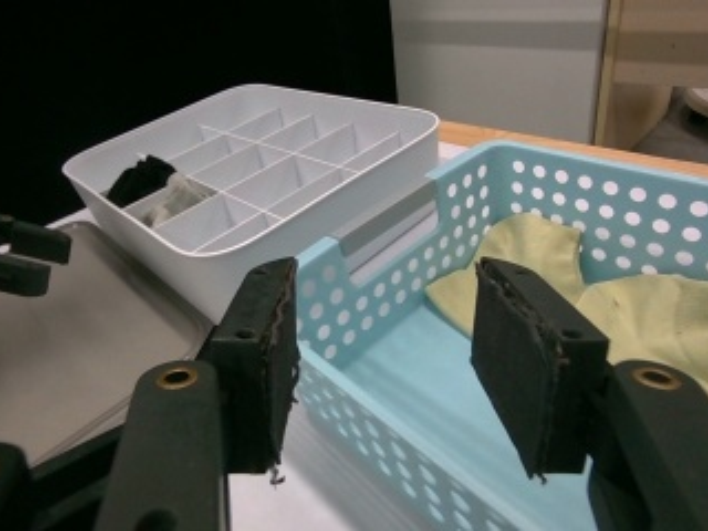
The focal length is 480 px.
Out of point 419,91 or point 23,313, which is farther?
point 419,91

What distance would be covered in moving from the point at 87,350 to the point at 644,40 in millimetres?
1452

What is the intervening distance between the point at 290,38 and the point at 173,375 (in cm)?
153.5

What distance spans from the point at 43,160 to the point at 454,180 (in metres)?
1.095

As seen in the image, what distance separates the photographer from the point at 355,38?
5.074 feet

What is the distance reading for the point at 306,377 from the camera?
23.0cm

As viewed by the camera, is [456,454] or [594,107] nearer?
[456,454]

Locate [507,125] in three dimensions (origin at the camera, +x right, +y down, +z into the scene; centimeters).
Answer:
(51.0, -46.6, 160.0)

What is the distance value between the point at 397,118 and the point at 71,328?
0.324 meters

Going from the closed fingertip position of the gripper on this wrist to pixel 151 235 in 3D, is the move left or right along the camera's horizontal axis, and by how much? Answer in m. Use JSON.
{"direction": "left", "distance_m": 0.141}

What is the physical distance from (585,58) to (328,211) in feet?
4.363

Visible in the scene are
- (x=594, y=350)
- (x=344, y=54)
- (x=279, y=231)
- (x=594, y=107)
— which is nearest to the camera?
(x=594, y=350)

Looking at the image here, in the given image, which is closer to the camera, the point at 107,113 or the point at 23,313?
the point at 23,313

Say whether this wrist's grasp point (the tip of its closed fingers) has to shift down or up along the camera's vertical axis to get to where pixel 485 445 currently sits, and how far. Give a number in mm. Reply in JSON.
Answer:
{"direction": "down", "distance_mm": 83}

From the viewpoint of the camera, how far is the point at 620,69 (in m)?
1.315

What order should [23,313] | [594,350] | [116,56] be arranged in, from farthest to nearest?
[116,56] → [23,313] → [594,350]

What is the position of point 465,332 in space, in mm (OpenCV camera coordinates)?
(68, 41, 295)

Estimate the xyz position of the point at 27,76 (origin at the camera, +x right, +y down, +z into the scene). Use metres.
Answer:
(-0.695, -0.403, 1.003)

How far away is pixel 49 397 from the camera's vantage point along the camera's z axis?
320 millimetres

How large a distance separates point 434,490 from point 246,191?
0.992ft

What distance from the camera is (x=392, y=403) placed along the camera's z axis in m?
0.267

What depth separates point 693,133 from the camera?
5.393 feet

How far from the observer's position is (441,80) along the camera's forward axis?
1.665 m

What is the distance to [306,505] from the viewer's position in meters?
0.231

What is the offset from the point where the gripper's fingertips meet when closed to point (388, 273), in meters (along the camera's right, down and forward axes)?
(0.014, -0.002, 0.181)

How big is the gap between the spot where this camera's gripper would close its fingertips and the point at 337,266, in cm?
15.3

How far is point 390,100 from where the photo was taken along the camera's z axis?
1689mm
